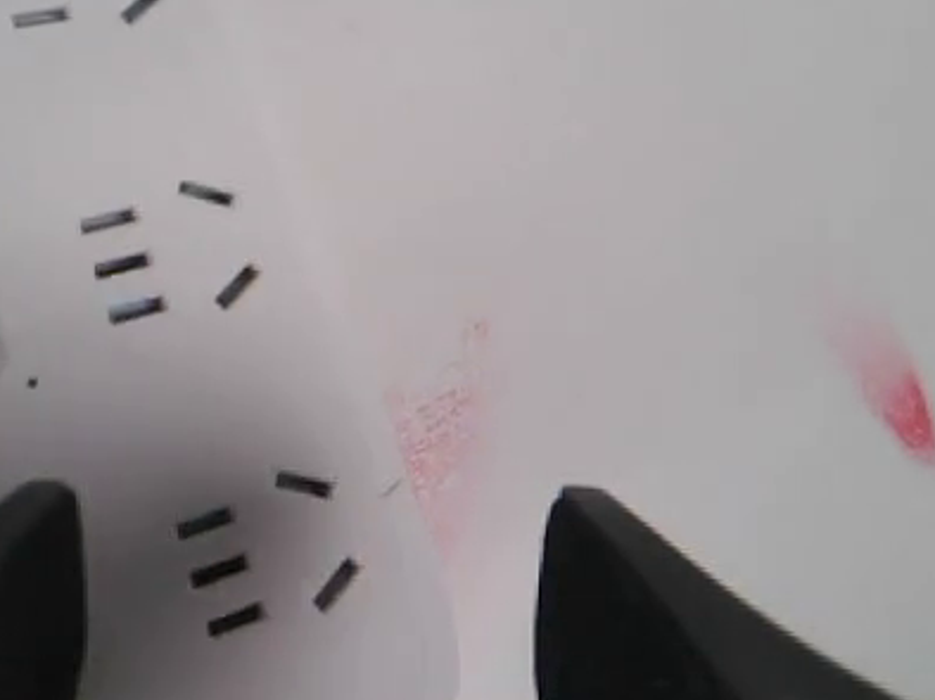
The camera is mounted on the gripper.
<question>Would moving the gripper 80 mm in its pointing direction leave it still before the power strip near (41, 269)?</question>
<answer>no</answer>
<question>In the wrist-mounted camera's frame, is an up or a down shift needed to point at the power strip near (41, 269)?</question>
<answer>That's a move up.</answer>
<question>L/R offset to the power strip near (41, 269) from the tips?</question>
<answer>Looks like 34 mm to the left.</answer>
